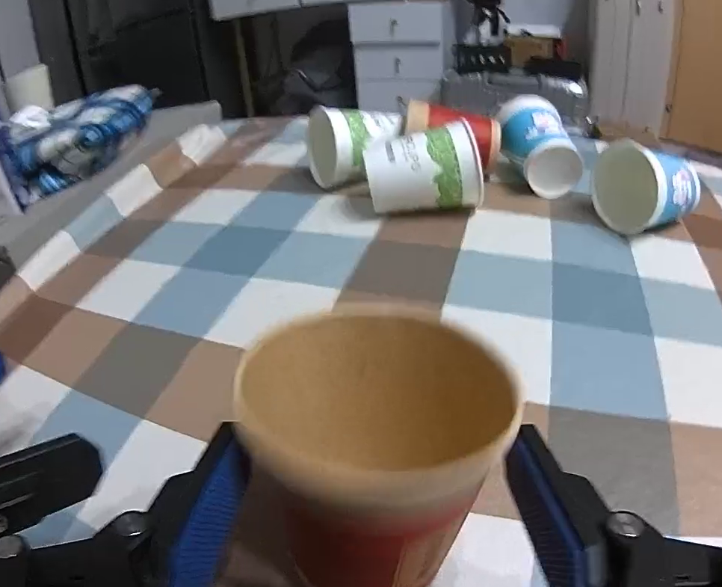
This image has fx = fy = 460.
What distance separates the spot at pixel 179,247 from the checked tablecloth at 629,315?
Around 32.7 centimeters
Can you tell how far the checked tablecloth at 629,315 is from the camera?
Around 24.4 centimeters
How far back from the lens is the spot at pixel 58,357?
Around 25.2 centimeters
How far does the camera sit from the spot at pixel 65,253?
Around 34.8 centimeters
closer one? the spot at pixel 38,247 / the spot at pixel 217,193
The spot at pixel 38,247
